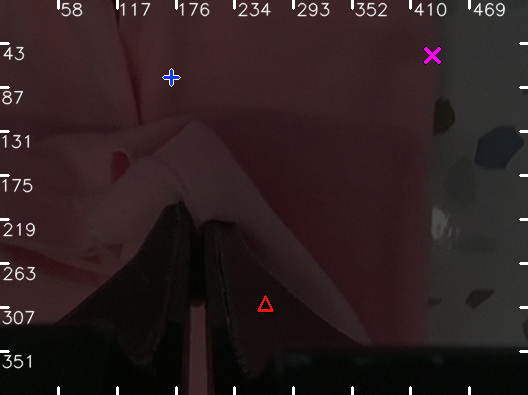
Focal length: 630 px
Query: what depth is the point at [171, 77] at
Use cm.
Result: The depth is 22.4 cm.
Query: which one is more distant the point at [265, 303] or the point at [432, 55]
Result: The point at [432, 55], it's more distant.
